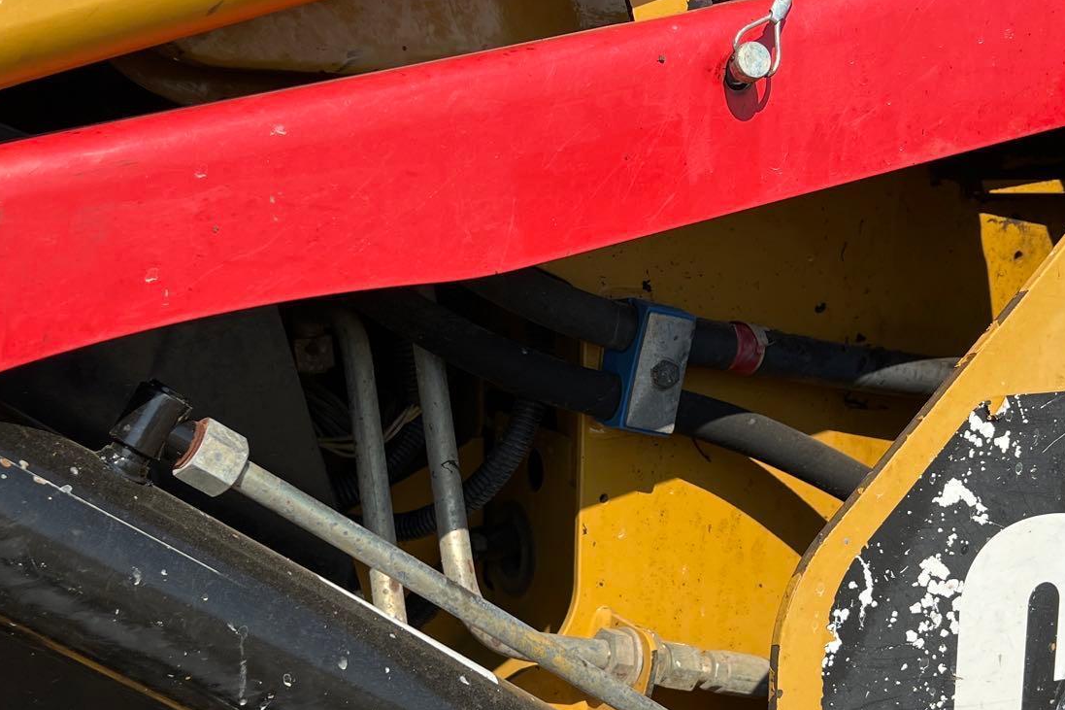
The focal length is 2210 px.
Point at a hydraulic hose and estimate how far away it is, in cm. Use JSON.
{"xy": [604, 391], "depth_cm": 134.9}
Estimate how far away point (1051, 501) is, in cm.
122.5
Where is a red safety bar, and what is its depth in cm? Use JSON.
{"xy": [489, 154], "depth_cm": 112.1}
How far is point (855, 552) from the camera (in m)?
1.178
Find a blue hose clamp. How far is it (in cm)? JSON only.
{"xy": [650, 368], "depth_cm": 134.8}
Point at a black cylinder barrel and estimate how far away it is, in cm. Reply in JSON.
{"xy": [324, 685], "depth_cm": 113.1}
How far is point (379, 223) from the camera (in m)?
1.104
